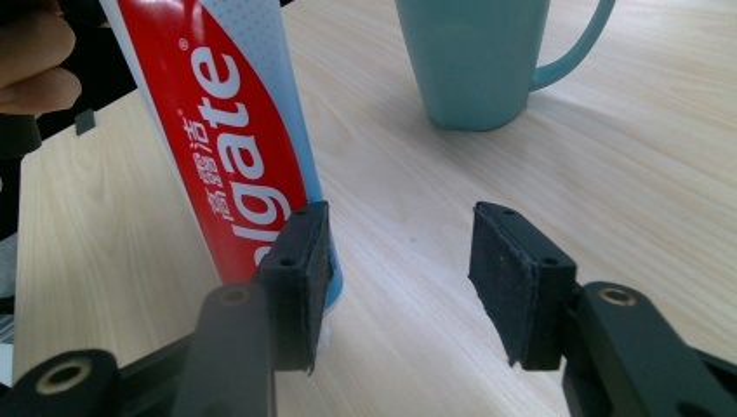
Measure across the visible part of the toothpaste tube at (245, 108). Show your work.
Actual size ≈ 4.4 cm
Opposite edges: (168, 143), (293, 88)
Apparent size = √((293 - 168)² + (143 - 88)²) = 137 px
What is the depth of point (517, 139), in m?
0.240
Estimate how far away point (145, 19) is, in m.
0.100
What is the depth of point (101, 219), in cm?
29.8
